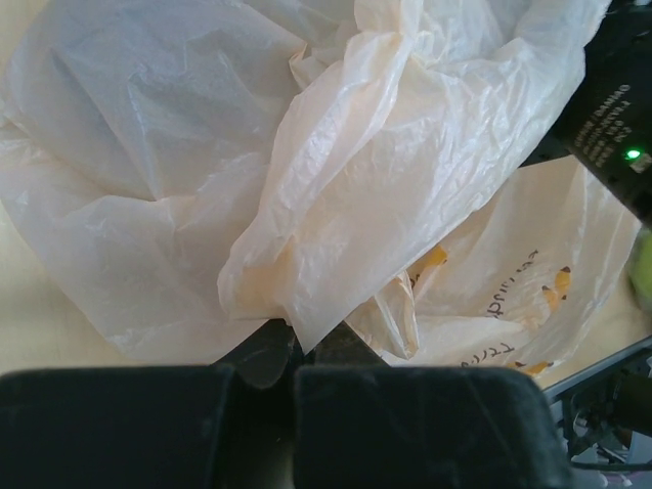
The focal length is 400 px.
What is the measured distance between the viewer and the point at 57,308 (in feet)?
0.628

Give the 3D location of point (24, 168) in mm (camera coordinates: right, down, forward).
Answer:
(-141, -36, 185)

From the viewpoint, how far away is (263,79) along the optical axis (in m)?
0.228

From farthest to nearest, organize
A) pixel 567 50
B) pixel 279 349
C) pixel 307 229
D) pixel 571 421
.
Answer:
pixel 571 421, pixel 567 50, pixel 307 229, pixel 279 349

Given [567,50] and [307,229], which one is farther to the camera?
[567,50]

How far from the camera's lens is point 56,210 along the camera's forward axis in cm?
18.7

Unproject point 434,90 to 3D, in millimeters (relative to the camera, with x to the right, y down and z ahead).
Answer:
(34, -49, 127)

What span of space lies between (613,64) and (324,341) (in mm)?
158

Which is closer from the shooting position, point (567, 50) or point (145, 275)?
point (567, 50)

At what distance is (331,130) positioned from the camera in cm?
10.9

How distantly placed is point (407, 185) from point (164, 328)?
5.98 inches

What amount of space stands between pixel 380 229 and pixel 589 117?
113mm

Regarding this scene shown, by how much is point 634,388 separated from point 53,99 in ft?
1.946

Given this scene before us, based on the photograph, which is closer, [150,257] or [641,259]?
[150,257]

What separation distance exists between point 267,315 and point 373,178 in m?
0.050

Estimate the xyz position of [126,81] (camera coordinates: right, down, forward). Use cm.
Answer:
(-9.8, -8.0, 19.5)

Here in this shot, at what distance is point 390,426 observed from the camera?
0.030m

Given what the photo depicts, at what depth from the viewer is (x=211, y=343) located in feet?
0.685

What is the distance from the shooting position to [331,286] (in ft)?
0.351

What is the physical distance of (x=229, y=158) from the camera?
22.7 cm

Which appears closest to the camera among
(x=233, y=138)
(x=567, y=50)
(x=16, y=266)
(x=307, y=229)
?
(x=307, y=229)

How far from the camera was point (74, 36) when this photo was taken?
0.185 metres

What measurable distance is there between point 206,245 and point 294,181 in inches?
4.12
